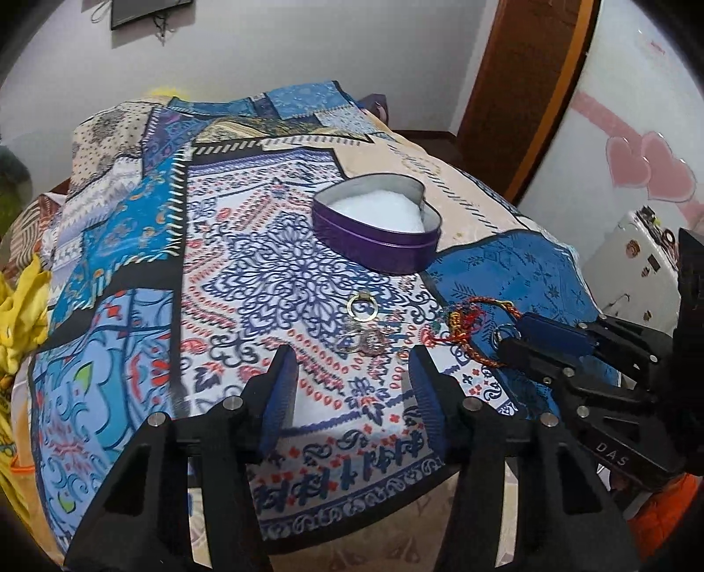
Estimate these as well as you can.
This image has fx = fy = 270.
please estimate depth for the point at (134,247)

16.6 centimeters

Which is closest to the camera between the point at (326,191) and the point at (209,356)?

The point at (209,356)

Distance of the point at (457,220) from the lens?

24.6 centimeters

